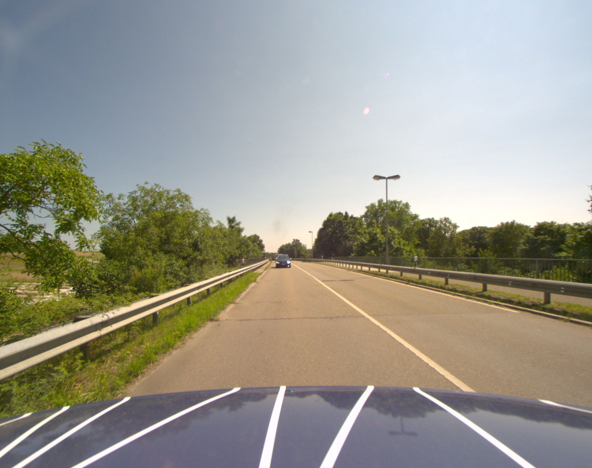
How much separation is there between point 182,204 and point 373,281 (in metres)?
13.9

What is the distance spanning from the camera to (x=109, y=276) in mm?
10769

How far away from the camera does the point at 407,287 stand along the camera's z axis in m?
9.83

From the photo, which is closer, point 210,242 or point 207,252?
point 207,252

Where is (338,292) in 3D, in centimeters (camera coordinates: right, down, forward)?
(147, 206, 893)

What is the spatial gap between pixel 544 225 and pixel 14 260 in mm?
59890

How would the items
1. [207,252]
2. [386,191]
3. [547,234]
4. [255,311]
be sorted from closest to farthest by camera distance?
1. [255,311]
2. [207,252]
3. [386,191]
4. [547,234]

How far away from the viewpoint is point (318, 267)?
2280cm

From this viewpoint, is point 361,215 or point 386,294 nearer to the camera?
point 386,294

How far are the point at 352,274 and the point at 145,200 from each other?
13647 mm

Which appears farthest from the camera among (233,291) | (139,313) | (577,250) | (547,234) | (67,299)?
(547,234)

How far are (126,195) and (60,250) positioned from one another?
1443 centimetres

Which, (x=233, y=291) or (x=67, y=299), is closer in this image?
(x=233, y=291)

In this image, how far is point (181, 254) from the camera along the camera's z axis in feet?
50.3

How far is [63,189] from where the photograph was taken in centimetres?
394

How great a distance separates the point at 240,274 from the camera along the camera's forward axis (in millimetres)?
14140

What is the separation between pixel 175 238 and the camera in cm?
1518

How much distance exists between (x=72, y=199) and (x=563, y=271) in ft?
57.4

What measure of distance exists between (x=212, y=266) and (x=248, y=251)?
14.5 m

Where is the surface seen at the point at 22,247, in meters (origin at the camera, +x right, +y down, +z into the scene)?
(-5.04, 0.25, 4.53)

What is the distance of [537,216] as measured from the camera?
45778 mm

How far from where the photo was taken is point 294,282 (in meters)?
12.2

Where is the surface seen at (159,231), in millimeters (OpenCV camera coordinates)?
(-8174, -117, 15222)
